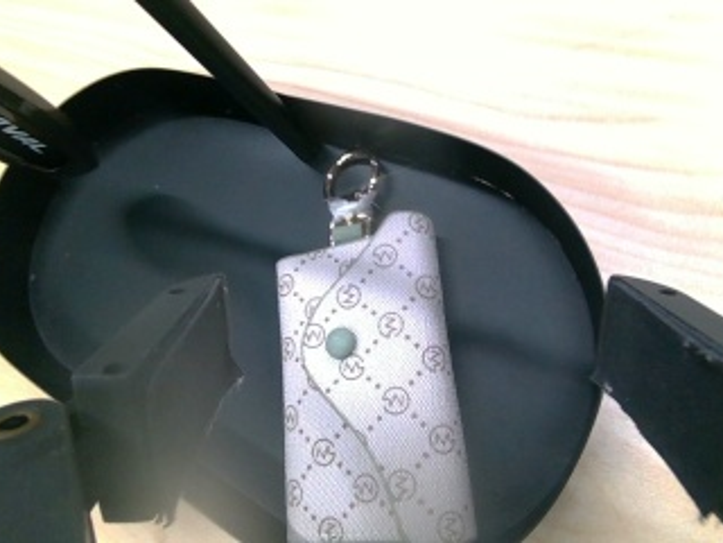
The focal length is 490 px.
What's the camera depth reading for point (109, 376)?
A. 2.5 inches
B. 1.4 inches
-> A
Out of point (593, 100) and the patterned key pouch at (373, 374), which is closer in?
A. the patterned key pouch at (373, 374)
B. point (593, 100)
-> A
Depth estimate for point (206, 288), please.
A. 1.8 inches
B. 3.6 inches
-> B
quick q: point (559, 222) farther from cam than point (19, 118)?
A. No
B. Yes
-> A
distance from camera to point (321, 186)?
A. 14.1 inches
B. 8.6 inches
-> B
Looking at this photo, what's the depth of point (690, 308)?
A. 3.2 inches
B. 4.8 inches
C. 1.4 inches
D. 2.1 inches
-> A
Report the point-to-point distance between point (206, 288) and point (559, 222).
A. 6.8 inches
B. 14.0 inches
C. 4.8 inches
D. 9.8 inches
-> C
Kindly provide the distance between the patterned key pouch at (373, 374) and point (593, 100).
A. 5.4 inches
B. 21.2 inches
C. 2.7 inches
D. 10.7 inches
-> A
